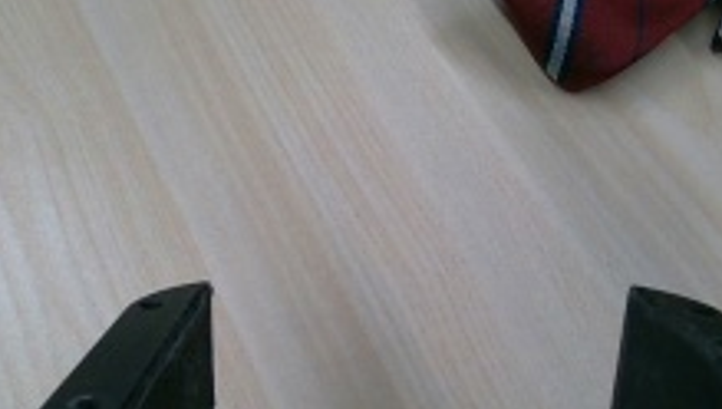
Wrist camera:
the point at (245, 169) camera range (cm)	18.8
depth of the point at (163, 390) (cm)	7.8
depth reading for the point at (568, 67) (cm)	18.8
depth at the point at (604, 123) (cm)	19.2
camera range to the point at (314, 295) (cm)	17.6
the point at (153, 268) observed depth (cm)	17.8
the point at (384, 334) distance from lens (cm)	17.2
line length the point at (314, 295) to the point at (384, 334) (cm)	2.0
